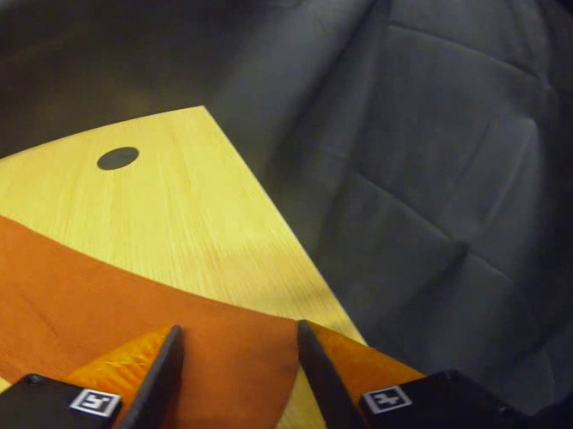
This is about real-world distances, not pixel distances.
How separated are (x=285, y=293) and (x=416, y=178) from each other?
422mm

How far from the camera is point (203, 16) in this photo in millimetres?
287

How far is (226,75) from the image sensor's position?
0.387 meters

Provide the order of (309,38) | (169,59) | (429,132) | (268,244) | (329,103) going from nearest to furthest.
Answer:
(268,244) < (169,59) < (309,38) < (429,132) < (329,103)

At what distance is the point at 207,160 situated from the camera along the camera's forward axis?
278mm

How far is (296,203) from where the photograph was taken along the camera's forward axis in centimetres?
66.0

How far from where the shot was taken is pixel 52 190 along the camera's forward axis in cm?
22.5

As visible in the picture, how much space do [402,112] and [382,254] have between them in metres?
0.337

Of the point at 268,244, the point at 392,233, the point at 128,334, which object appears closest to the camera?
the point at 128,334

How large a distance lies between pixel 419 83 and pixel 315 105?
207 millimetres

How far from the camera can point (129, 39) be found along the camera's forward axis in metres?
0.265

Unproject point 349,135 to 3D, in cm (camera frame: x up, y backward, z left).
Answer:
(18.5, -54.9, -13.7)

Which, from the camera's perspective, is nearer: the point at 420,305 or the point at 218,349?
the point at 218,349

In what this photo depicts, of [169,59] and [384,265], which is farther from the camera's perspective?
[384,265]

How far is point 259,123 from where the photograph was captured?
0.472 m

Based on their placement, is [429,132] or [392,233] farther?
[392,233]

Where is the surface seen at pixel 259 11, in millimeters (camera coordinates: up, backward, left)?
(355, -313, 24)

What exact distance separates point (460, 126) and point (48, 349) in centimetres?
58.4

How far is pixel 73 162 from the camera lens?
272 millimetres

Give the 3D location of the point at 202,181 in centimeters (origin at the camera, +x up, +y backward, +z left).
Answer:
(3.5, -24.6, 7.8)

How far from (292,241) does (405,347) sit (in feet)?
1.937

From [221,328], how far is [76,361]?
94mm

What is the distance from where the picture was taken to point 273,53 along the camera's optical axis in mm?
383
